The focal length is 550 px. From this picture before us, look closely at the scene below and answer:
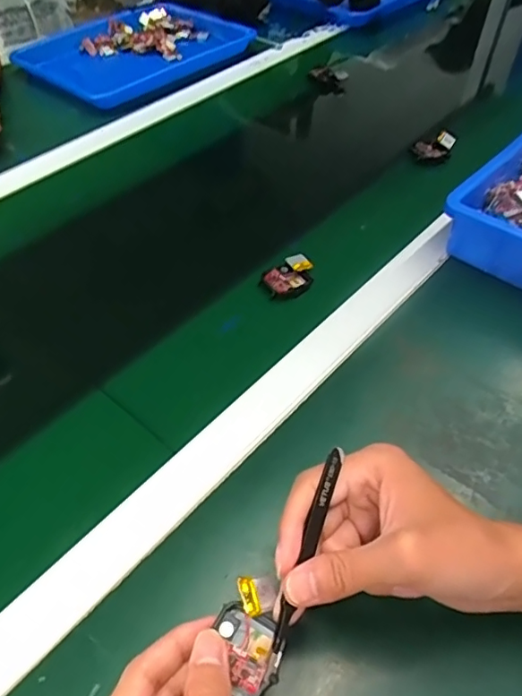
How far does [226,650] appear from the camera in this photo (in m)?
0.264

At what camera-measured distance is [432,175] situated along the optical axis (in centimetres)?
70.4

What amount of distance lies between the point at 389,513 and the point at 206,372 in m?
0.237

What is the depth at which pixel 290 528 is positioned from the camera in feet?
0.925

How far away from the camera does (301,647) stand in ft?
1.046

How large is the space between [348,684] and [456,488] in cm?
15.4

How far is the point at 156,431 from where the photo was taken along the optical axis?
428mm

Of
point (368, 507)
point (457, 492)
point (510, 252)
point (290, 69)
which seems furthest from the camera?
point (290, 69)

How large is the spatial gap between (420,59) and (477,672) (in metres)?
1.843

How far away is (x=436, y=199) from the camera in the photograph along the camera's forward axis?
75.4cm

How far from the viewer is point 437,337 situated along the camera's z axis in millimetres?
492

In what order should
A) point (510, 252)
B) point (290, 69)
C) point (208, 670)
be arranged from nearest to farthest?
point (208, 670), point (510, 252), point (290, 69)

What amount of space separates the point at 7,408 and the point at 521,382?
0.912 m

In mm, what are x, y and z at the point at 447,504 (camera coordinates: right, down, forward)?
(99, 83, 290)

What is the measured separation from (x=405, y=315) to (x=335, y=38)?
0.714 metres

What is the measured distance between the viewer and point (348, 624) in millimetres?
325

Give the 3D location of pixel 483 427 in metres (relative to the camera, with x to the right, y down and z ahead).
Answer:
(0.172, 0.062, 0.425)

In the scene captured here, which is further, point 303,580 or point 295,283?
point 295,283

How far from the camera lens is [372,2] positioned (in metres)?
0.976

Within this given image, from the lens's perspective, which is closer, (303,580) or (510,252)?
(303,580)

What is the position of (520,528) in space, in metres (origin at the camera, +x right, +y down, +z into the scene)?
(0.141, 0.098, 0.298)

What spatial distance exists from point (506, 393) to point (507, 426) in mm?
34

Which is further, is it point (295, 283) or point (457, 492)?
point (295, 283)
